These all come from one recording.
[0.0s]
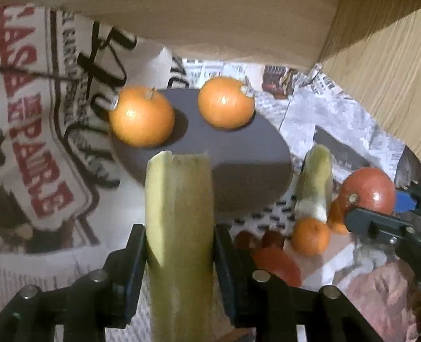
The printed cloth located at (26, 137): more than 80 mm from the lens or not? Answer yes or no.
Yes
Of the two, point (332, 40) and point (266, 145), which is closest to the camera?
Point (266, 145)
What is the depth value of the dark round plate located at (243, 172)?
About 240 mm
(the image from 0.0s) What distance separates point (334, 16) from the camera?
About 389 mm
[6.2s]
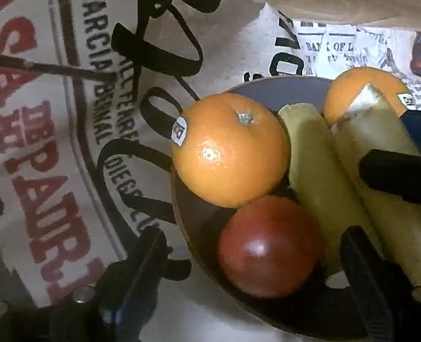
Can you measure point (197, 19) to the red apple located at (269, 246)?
About 152 mm
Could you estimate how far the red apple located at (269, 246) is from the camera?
About 123 mm
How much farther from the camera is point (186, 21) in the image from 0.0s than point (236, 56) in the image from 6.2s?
66 mm
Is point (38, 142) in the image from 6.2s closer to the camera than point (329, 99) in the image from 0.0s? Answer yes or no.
Yes
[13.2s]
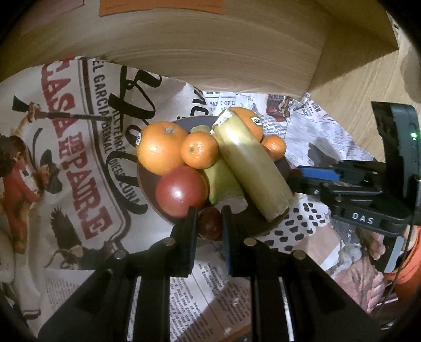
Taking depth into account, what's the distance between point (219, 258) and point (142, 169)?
About 121 mm
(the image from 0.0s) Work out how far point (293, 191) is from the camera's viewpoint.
About 246 mm
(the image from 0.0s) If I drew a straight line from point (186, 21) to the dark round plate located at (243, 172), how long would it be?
About 248 mm
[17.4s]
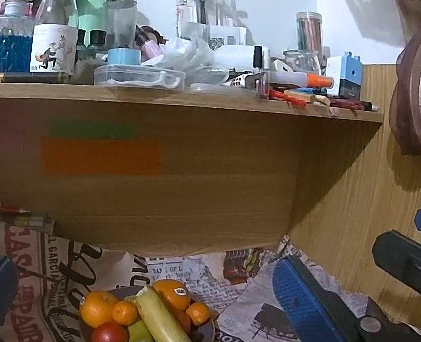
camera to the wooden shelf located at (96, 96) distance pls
About 278 mm
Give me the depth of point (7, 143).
About 426 mm
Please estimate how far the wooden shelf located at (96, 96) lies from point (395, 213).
About 463 mm
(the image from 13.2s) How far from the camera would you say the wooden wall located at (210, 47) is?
About 235 mm
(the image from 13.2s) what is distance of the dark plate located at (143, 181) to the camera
About 155 mm
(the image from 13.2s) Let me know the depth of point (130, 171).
About 182 mm
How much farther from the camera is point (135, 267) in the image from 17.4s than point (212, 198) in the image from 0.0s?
421 mm
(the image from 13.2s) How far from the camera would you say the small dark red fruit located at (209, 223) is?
About 110 mm
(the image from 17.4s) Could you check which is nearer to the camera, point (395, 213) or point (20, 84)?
Point (20, 84)
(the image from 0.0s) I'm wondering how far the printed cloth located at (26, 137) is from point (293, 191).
About 289 mm
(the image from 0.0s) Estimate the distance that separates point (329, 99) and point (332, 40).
About 136 mm
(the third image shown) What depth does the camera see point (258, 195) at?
About 139 mm
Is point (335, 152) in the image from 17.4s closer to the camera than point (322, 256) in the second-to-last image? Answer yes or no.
No
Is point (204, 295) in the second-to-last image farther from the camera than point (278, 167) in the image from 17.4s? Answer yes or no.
No
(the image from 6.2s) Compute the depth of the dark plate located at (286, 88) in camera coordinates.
About 232 mm
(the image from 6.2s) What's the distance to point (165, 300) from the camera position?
About 154 mm
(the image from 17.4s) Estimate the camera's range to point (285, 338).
About 428 mm
